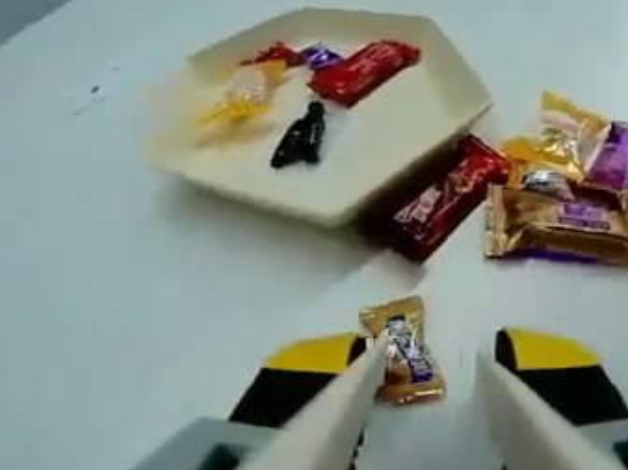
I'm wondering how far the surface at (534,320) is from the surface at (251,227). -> Roughly 14.4 centimeters
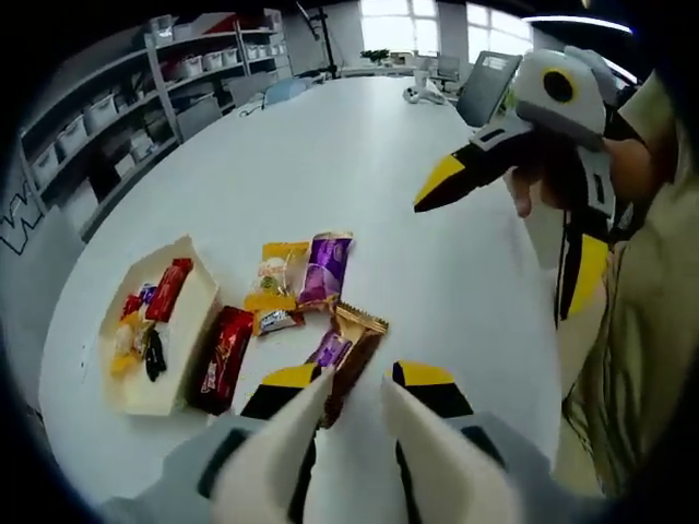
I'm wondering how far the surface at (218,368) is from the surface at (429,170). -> Roughly 32.7 centimeters
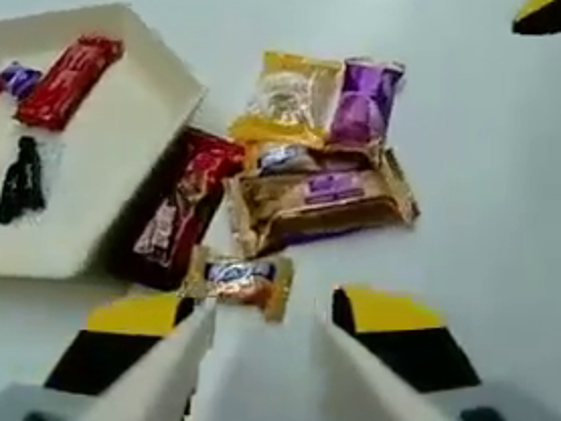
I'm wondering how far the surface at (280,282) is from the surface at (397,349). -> Roughly 9.9 centimeters
